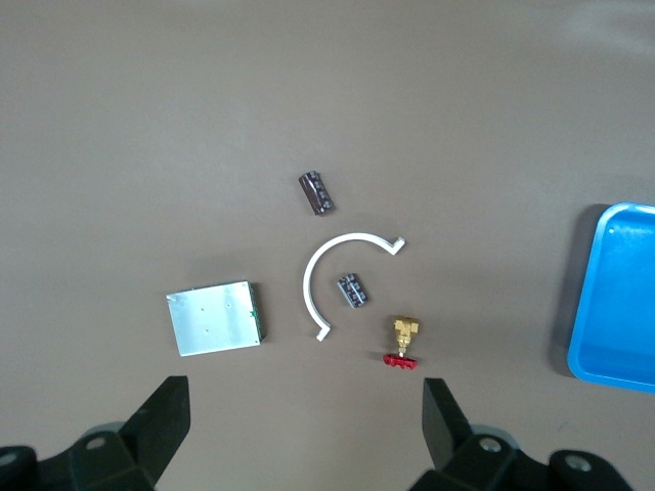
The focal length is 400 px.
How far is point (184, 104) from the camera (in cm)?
60.8
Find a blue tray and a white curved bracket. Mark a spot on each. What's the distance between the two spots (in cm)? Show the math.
Blue tray: at (612, 342), depth ≈ 59.3 cm
White curved bracket: at (392, 248), depth ≈ 58.3 cm
Difference in the image plane ≈ 36.3 cm
Depth difference = 59.3 - 58.3 = 1.0 cm
Total distance = √(difference in the image plane² + depth difference²) = √(36.3² + 1.0²) = 36.3 cm
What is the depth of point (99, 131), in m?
0.62
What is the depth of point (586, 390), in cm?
60.5
